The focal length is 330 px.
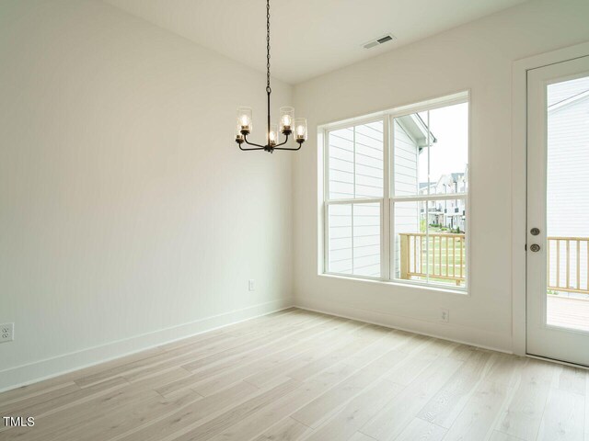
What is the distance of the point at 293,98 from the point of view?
458 centimetres

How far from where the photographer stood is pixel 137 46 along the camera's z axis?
3025mm

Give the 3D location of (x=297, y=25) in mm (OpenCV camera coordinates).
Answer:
(30, -1844, 3127)

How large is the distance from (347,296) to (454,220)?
4.90ft

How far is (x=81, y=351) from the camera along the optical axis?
2.69m

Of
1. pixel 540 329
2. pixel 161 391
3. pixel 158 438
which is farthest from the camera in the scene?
pixel 540 329

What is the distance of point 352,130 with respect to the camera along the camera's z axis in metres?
4.15

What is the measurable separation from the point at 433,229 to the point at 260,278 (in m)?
2.09

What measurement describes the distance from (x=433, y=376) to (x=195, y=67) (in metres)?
3.60

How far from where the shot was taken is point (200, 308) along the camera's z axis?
350 cm

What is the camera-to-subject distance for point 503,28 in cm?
289

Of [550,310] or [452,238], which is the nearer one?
[550,310]

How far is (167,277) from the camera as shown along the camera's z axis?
325 cm

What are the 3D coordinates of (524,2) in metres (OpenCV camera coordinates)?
(1.92, -1.83, 2.77)

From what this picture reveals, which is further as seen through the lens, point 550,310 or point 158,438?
point 550,310

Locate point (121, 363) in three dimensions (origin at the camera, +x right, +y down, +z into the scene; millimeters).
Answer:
(-1449, 1201, 2783)

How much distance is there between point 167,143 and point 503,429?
11.1ft

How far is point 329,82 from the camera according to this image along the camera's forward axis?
13.7ft

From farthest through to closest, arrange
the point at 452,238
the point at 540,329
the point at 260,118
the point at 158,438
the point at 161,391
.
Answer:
1. the point at 260,118
2. the point at 452,238
3. the point at 540,329
4. the point at 161,391
5. the point at 158,438

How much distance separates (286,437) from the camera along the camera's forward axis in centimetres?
180

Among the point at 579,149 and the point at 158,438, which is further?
the point at 579,149

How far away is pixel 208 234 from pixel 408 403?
2.43 meters

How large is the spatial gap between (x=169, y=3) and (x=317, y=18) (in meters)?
1.29
